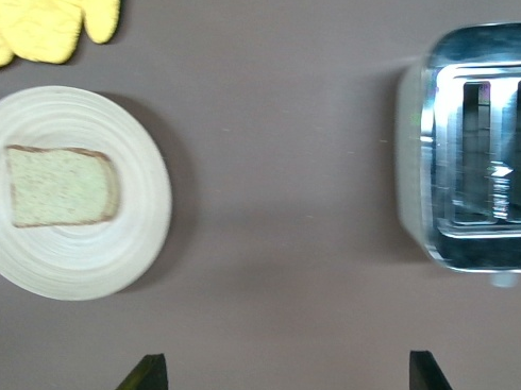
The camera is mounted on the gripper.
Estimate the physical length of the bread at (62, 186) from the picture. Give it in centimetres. 15.6 cm
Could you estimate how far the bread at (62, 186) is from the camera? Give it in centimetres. 58.7 cm
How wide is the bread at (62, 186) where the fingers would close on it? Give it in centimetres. 11.0 cm
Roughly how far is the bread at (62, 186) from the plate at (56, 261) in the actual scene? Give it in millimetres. 115 mm
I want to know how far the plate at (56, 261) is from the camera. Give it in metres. 0.607 m
